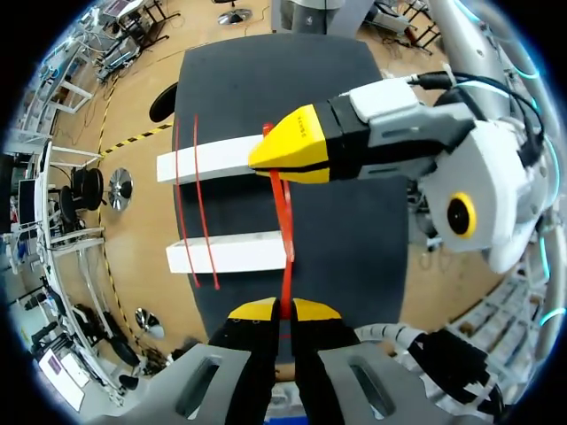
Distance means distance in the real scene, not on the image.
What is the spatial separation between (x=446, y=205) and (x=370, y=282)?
0.502 meters

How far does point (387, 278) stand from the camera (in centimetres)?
52.5

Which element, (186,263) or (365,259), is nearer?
(186,263)

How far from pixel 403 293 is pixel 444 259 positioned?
1.476 meters

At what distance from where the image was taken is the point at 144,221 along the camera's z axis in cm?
119.5

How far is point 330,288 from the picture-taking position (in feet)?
1.687

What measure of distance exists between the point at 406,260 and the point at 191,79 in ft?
3.028

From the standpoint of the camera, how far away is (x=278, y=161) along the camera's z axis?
0.324ft

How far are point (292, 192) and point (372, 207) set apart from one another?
23.3 cm

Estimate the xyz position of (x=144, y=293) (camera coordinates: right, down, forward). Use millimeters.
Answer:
(-1314, 685, 1253)

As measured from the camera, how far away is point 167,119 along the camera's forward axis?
1.128m

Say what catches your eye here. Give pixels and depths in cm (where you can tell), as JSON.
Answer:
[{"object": "red strap", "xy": [287, 282]}, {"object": "white blocks", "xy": [221, 158], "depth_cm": 35.2}]

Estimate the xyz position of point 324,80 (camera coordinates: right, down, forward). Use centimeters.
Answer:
(11.3, -42.7, 45.2)

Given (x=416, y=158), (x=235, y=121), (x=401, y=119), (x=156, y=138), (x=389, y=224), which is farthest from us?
(x=156, y=138)

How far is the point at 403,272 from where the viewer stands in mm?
525

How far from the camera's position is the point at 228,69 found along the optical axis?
1.400 feet

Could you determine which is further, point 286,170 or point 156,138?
point 156,138

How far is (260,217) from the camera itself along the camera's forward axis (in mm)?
480
